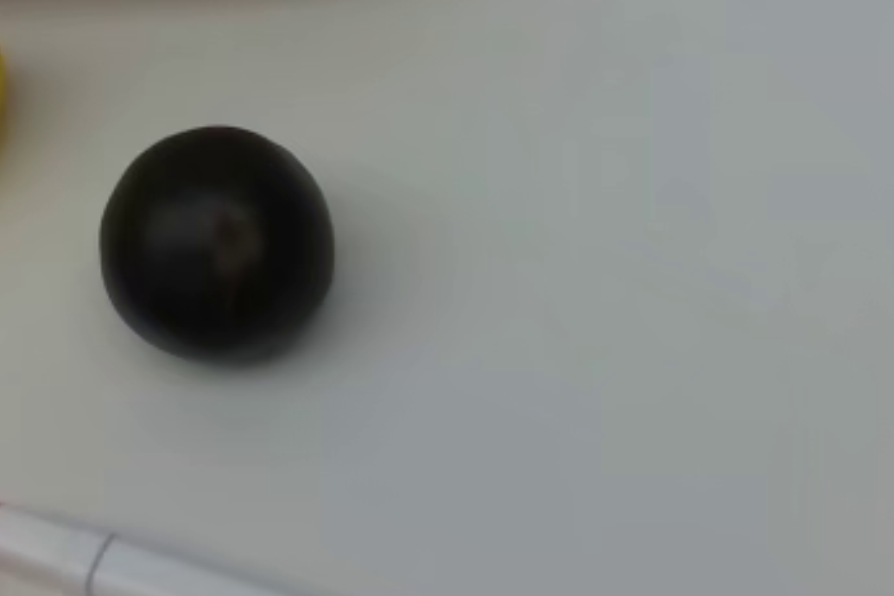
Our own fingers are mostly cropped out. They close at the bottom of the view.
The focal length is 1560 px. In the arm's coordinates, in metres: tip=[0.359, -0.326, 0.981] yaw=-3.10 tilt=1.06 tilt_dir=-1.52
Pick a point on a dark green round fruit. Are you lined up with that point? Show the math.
Dark green round fruit: pixel (213, 218)
Where the gripper would land if it went straight down: below the picture
Gap right in the picture ~ -0.064 m
Gap up in the picture ~ 0.194 m
Picture right, in the arm's axes = (cos(yaw), sin(yaw)) = (cos(-3.10), sin(-3.10)) = (-0.999, -0.042)
Picture up, in the arm's axes = (-sin(yaw), cos(yaw)) = (0.042, -0.999)
Move = gap right * picture right + gap up * picture up = -0.064 * (-0.999, -0.042) + 0.194 * (0.042, -0.999) = (0.072, -0.191) m
New position = tip + move = (0.359, -0.326) + (0.072, -0.191) = (0.431, -0.517) m
Length of the move = sqrt(0.072**2 + (-0.191)**2) = 0.204 m
Lined up (within 0.02 m)? 0.204 >= 0.02, so no
